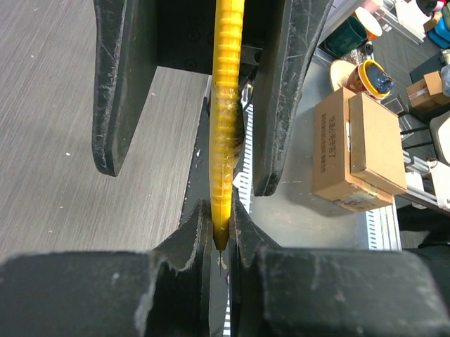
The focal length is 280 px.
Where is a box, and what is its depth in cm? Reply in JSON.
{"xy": [375, 140], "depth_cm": 57.1}
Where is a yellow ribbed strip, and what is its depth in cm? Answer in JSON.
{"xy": [219, 191], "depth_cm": 10.9}
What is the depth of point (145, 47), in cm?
10.3
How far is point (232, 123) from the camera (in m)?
0.10
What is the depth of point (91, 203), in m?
0.40
